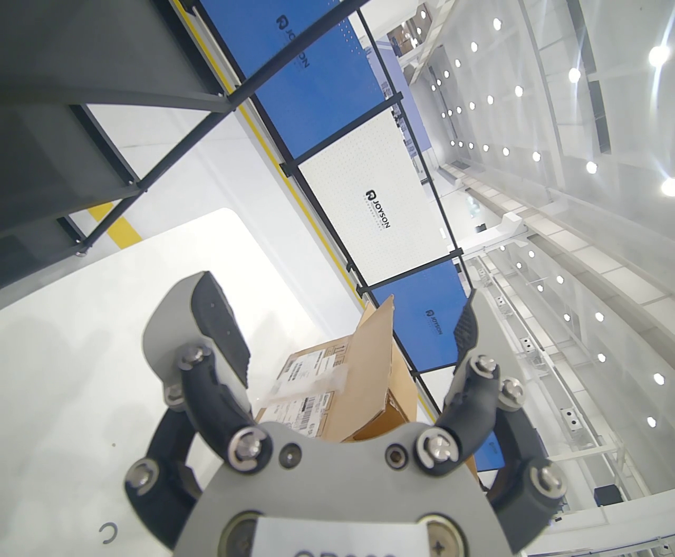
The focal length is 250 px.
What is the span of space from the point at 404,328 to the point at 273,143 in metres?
2.568

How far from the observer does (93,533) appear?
20.4cm

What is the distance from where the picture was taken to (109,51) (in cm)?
29.3

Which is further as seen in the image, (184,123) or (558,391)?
(558,391)

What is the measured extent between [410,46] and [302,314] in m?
6.448

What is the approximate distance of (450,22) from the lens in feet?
14.367

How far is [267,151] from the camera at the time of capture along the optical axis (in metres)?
2.256

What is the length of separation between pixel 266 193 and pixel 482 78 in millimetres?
5497

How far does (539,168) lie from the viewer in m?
4.713

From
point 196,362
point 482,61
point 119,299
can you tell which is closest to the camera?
point 196,362

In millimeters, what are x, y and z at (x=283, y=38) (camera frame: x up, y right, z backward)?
(1902, -476, -1885)

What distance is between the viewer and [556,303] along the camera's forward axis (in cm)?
536.8

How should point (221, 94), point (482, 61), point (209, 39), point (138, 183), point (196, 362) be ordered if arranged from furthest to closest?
1. point (482, 61)
2. point (209, 39)
3. point (138, 183)
4. point (221, 94)
5. point (196, 362)

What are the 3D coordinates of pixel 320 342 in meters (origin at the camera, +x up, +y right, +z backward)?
(-0.170, -0.059, -0.680)

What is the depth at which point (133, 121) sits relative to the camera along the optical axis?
1141 mm

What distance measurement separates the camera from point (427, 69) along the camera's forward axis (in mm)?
5205

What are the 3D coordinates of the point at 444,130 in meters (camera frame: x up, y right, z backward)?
(3.481, 2.355, -5.772)

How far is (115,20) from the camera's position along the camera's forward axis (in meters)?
0.320

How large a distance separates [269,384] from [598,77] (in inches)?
207.40

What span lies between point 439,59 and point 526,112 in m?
2.202

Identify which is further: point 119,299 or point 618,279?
point 618,279

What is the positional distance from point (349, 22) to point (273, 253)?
1.807m
